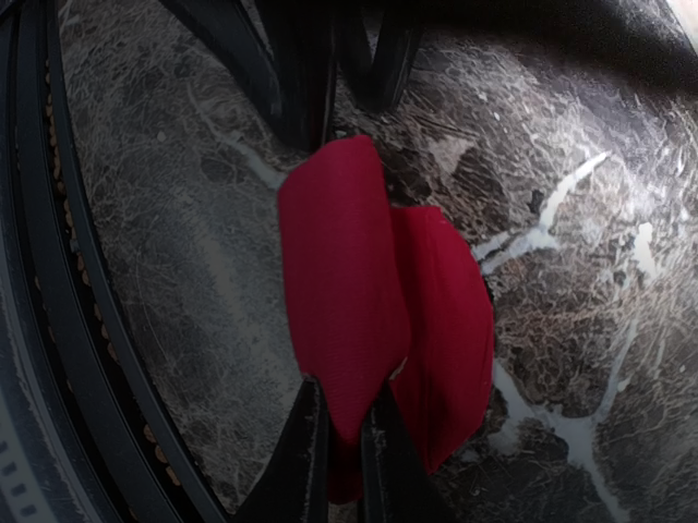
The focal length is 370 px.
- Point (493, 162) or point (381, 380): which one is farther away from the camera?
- Point (493, 162).
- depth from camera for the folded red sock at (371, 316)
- 3.0 inches.
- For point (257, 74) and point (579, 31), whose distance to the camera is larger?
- Point (579, 31).
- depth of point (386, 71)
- 4.1 inches.
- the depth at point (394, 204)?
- 4.5 inches.
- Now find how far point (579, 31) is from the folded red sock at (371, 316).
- 6.2 inches.
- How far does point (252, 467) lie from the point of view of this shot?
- 4.1 inches.
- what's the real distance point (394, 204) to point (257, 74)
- 2.2 inches.
